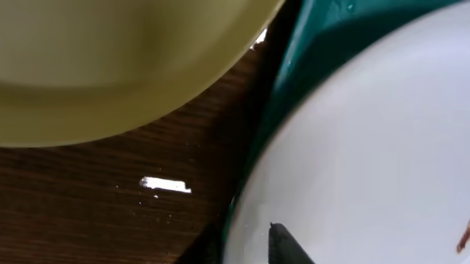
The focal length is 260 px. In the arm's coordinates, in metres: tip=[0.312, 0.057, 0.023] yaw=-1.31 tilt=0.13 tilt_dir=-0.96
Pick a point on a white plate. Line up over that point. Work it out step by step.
White plate: pixel (388, 151)
Going straight down, the gripper lands at: (237, 200)
Gap right in the image: about 0.075 m
Gap up in the image: about 0.017 m
Image right, in the arm's axes = (cos(yaw), sin(yaw)) = (cos(-1.31), sin(-1.31)) = (0.258, -0.966)
Image up, in the arm's axes = (-sin(yaw), cos(yaw)) = (0.966, 0.258)
Move = gap right * image right + gap up * image up = 0.075 * (0.258, -0.966) + 0.017 * (0.966, 0.258) = (0.036, -0.068) m
Target = tip + move = (0.312, 0.057) + (0.036, -0.068) = (0.348, -0.011) m
Distance to move = sqrt(0.036^2 + (-0.068)^2) = 0.077 m
Lined up to begin with (within 0.02 m)? 0.077 >= 0.02, so no
